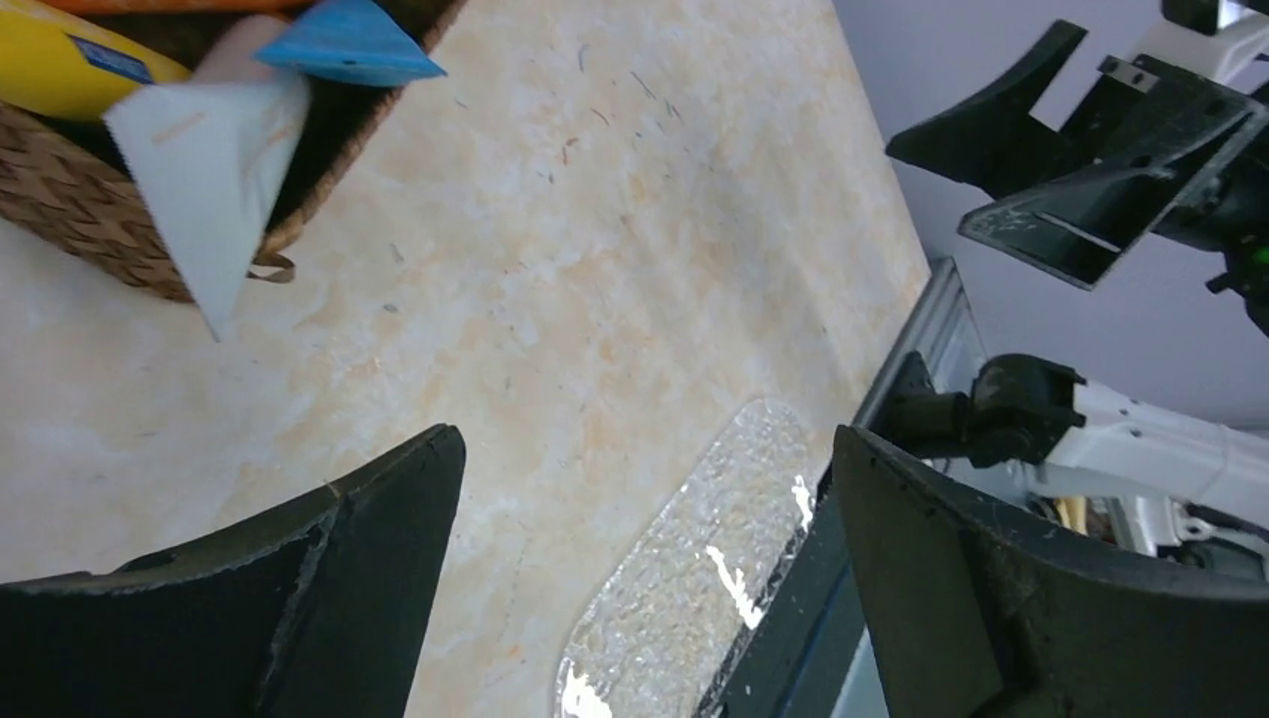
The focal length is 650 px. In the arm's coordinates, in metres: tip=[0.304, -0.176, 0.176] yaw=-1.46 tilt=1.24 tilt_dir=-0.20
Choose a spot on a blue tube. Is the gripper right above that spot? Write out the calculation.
Blue tube: at (350, 38)
Spot straight below the gripper: (377, 477)
Gap right in the image: about -0.061 m
Gap up in the image: about 0.111 m
Image right, in the arm's axes = (cos(yaw), sin(yaw)) = (cos(-1.46), sin(-1.46)) = (0.111, -0.994)
Image up, in the arm's axes = (-sin(yaw), cos(yaw)) = (0.994, 0.111)
Move = gap right * image right + gap up * image up = -0.061 * (0.111, -0.994) + 0.111 * (0.994, 0.111) = (0.104, 0.073) m
Target = tip + move = (0.304, -0.176) + (0.104, 0.073) = (0.408, -0.103) m
Distance to move = sqrt(0.104^2 + 0.073^2) = 0.127 m
Lined up (within 0.02 m)? 0.127 >= 0.02, so no
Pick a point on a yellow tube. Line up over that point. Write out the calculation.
Yellow tube: at (60, 68)
Spot straight below the gripper: (377, 477)
Gap right in the image: about -0.117 m
Gap up in the image: about 0.082 m
Image right, in the arm's axes = (cos(yaw), sin(yaw)) = (cos(-1.46), sin(-1.46)) = (0.111, -0.994)
Image up, in the arm's axes = (-sin(yaw), cos(yaw)) = (0.994, 0.111)
Move = gap right * image right + gap up * image up = -0.117 * (0.111, -0.994) + 0.082 * (0.994, 0.111) = (0.069, 0.125) m
Target = tip + move = (0.304, -0.176) + (0.069, 0.125) = (0.373, -0.051) m
Distance to move = sqrt(0.069^2 + 0.125^2) = 0.143 m
Lined up before moving (within 0.02 m)? 0.143 >= 0.02, so no
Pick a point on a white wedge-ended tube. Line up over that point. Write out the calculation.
White wedge-ended tube: at (210, 165)
Spot straight below the gripper: (377, 477)
Gap right in the image: about -0.089 m
Gap up in the image: about 0.054 m
Image right, in the arm's axes = (cos(yaw), sin(yaw)) = (cos(-1.46), sin(-1.46)) = (0.111, -0.994)
Image up, in the arm's axes = (-sin(yaw), cos(yaw)) = (0.994, 0.111)
Move = gap right * image right + gap up * image up = -0.089 * (0.111, -0.994) + 0.054 * (0.994, 0.111) = (0.044, 0.094) m
Target = tip + move = (0.304, -0.176) + (0.044, 0.094) = (0.348, -0.082) m
Distance to move = sqrt(0.044^2 + 0.094^2) = 0.104 m
Lined up before moving (within 0.02 m)? 0.104 >= 0.02, so no
